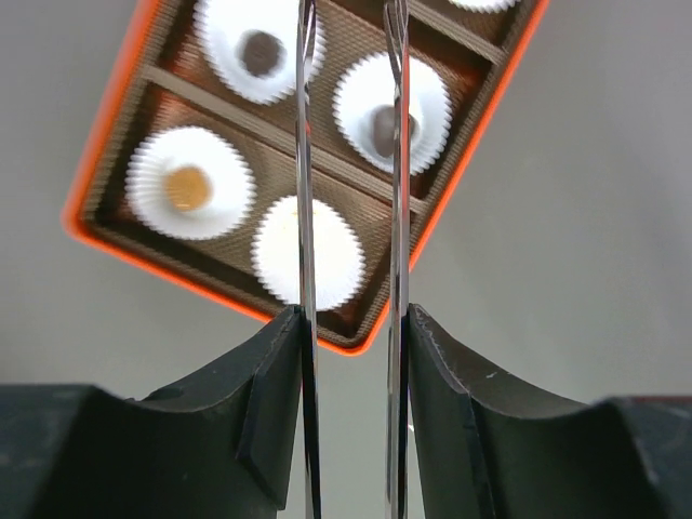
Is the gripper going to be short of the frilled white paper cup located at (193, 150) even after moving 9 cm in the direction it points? Yes
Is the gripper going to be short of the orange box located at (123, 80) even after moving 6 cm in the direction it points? Yes
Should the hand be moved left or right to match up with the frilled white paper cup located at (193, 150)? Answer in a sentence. Relative to my fingers, the frilled white paper cup located at (193, 150) is on my left.
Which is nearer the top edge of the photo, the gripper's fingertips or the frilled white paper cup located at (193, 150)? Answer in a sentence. The frilled white paper cup located at (193, 150) is closer to the top edge than the gripper's fingertips.
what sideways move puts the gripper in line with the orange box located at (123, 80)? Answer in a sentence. The left/right displacement of the orange box located at (123, 80) relative to the tool tip is 13.3 cm left.
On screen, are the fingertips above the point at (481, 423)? Yes.
